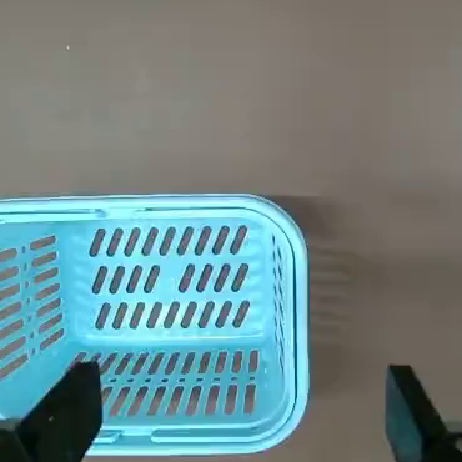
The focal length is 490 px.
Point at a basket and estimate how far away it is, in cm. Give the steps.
Location: (289, 284)
Opposite edges: (123, 196), (123, 455)
Size in the image = 455 - 196 = 259 px
Actual size: about 23.8 cm
Depth = focal length * actual size / size in the image = 490 * 23.8 / 259 = 45.0 cm
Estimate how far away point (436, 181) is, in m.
0.580
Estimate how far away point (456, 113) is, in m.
0.569
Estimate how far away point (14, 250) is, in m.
0.512
